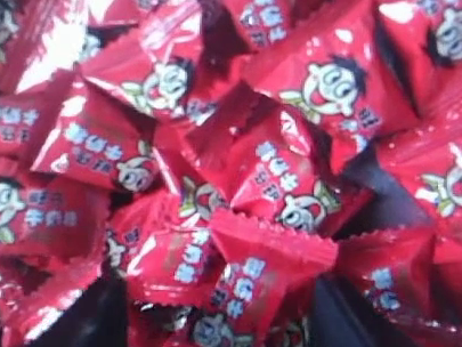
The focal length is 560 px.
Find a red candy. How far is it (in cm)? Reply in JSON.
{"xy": [330, 72], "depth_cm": 11.4}
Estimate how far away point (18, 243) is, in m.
0.13
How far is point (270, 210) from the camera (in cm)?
12.9
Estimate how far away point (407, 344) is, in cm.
8.9
